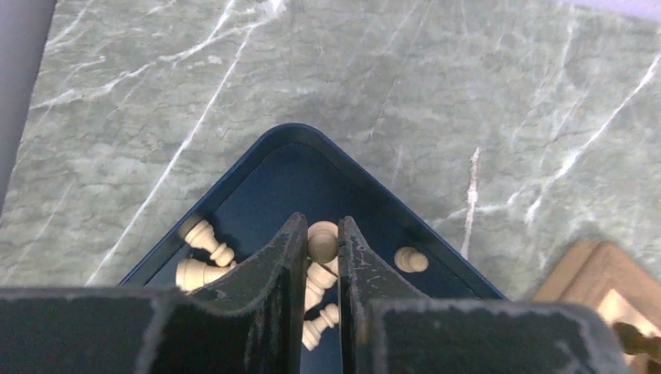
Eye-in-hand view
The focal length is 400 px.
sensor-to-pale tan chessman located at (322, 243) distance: 5 inches
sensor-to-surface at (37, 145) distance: 9 inches
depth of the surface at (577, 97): 11 inches
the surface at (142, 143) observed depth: 10 inches
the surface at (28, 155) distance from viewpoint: 9 inches
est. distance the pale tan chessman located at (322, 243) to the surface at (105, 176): 7 inches
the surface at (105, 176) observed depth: 9 inches
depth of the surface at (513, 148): 10 inches
